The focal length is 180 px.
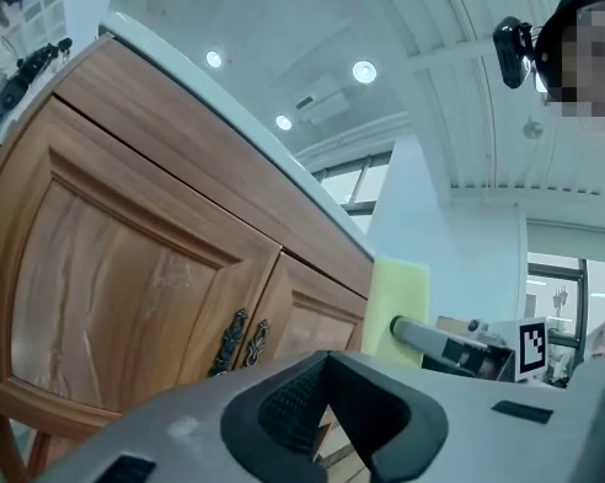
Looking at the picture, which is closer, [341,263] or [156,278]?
[156,278]

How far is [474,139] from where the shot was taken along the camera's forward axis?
4.927ft

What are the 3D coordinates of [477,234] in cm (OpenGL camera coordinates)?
(227.4, 15.4, -183.4)

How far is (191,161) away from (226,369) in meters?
0.202

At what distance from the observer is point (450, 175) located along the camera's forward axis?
2120 millimetres

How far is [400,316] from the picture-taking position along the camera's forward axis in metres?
0.173

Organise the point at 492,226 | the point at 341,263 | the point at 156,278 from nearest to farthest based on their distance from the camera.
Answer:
the point at 156,278 → the point at 341,263 → the point at 492,226

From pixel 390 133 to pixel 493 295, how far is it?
4.182 m

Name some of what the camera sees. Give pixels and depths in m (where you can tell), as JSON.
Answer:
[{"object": "doors", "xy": [112, 272]}, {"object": "cloth", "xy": [399, 304], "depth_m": 0.177}]

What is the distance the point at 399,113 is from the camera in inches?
138.59

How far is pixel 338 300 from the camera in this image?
28.0 centimetres

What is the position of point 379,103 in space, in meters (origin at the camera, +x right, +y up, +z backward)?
(1.672, 3.237, -3.601)

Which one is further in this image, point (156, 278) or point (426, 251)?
point (426, 251)

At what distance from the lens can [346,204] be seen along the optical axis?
4319 millimetres

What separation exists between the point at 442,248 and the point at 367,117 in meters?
3.802

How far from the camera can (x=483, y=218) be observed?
6.080 ft

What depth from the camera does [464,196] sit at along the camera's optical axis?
82.97 inches

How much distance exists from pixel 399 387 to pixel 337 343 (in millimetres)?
274
